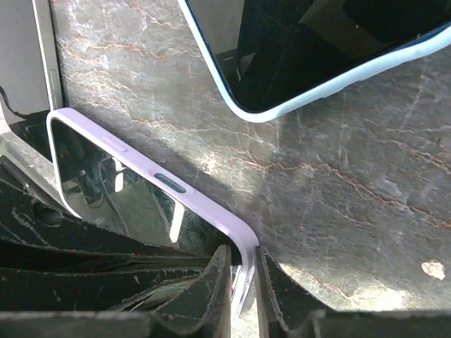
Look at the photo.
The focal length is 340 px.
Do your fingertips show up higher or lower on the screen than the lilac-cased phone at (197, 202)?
lower
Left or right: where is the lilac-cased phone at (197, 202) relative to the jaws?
left
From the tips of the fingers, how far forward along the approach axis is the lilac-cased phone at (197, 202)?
approximately 2.0 centimetres
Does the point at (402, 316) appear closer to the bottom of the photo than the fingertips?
yes
